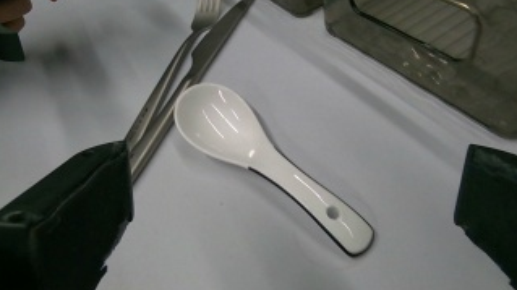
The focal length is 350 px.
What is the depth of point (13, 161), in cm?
24.8
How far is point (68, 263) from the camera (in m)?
0.063
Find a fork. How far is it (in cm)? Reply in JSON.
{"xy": [206, 15], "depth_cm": 31.3}
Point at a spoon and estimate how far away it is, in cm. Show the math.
Location: (217, 123)
Endpoints: (180, 95), (371, 229)
Apparent size = sqrt((371 - 180)**2 + (229 - 95)**2) = 233 px
Actual size ~ 13.1 cm
Depth = focal length * actual size / apparent size = 350 * 13.1 / 233 = 19.7 cm
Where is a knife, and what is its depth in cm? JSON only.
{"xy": [203, 54], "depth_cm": 27.3}
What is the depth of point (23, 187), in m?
0.230
